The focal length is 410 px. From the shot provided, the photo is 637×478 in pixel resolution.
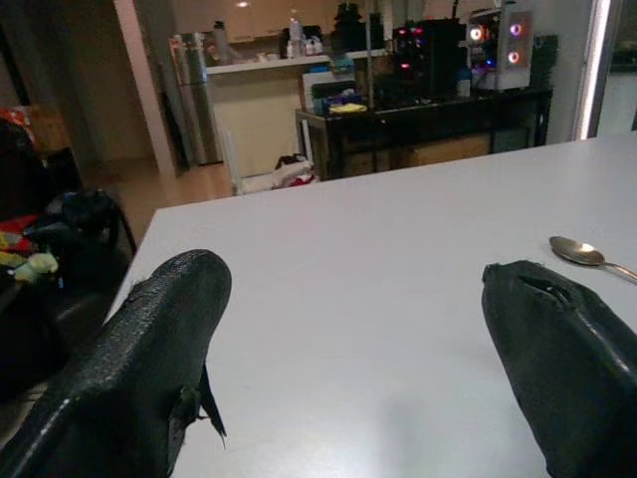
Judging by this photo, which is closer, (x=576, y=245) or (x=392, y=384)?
(x=392, y=384)

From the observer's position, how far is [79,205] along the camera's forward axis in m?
1.137

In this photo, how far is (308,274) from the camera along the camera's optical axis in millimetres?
459

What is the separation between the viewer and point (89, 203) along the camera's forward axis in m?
1.137

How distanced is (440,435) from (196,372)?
0.731 feet

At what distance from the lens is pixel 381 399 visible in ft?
0.938

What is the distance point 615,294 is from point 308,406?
0.965 feet

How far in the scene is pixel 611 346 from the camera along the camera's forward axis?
0.064 metres

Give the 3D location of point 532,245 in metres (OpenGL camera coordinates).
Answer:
(0.246, -0.006, -0.463)

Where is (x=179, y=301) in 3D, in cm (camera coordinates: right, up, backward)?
(-2.6, -1.1, -7.5)

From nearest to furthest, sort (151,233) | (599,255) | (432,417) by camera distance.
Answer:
(432,417) < (599,255) < (151,233)

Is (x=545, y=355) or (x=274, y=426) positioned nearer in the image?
(x=545, y=355)

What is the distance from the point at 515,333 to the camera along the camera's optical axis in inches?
3.47

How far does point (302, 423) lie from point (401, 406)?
0.070m

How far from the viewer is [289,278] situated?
1.488 feet

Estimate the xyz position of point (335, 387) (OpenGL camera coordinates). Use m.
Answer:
(0.012, -0.110, -0.301)

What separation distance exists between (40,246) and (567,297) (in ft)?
4.120

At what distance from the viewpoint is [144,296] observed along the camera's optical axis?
73 mm

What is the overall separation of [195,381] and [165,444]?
0.015 meters

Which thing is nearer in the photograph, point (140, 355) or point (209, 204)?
point (140, 355)

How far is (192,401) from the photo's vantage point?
7.6cm

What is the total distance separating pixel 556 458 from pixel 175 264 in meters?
0.084

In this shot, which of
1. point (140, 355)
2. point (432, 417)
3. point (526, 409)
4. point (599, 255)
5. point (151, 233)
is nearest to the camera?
point (140, 355)
